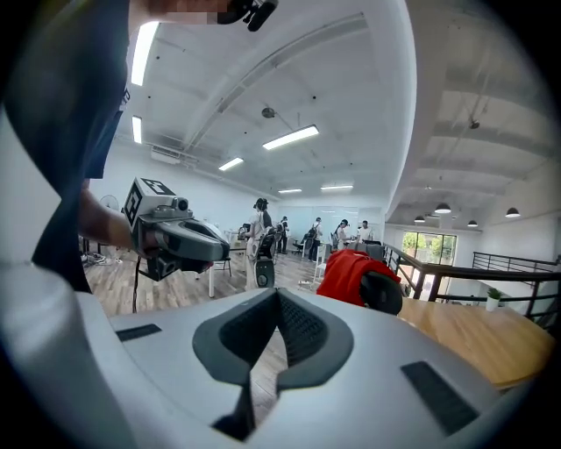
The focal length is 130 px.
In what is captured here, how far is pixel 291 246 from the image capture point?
20.854 ft

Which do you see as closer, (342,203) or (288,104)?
(288,104)

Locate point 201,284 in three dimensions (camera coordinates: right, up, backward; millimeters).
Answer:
(-1405, -1086, -2059)

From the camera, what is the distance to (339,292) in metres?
0.366

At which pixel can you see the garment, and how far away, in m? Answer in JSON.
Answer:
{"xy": [348, 274], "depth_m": 0.364}

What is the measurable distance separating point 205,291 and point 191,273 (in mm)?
848

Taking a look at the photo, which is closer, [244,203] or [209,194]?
[209,194]

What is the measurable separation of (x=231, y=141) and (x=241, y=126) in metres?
0.880

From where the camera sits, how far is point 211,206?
5.025 metres

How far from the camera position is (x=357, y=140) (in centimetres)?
287.5

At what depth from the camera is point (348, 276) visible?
36.2cm

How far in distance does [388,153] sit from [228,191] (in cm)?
600.1

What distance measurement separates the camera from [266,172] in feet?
19.528

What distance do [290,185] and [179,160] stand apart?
5.162 metres

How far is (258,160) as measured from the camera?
16.221ft

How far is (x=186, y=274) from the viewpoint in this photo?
2280mm

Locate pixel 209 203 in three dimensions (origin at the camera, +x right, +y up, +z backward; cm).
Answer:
(-284.9, 85.3, -496.2)

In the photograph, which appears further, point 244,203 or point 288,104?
point 244,203
